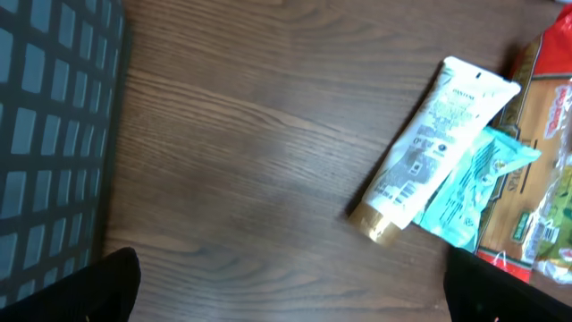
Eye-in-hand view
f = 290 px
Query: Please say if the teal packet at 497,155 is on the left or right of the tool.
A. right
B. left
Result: A
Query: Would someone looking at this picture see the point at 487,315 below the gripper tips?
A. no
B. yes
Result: B
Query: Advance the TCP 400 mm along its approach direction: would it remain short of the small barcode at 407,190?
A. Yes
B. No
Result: B
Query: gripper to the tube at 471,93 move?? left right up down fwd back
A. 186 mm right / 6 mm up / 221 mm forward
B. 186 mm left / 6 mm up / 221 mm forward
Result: A
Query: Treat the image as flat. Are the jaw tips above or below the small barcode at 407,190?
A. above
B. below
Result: B
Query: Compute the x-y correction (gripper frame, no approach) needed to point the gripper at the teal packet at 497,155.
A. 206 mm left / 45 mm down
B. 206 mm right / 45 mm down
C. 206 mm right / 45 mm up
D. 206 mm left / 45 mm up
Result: B
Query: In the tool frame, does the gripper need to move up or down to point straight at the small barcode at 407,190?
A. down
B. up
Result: A
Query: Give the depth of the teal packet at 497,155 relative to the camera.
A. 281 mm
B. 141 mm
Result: A
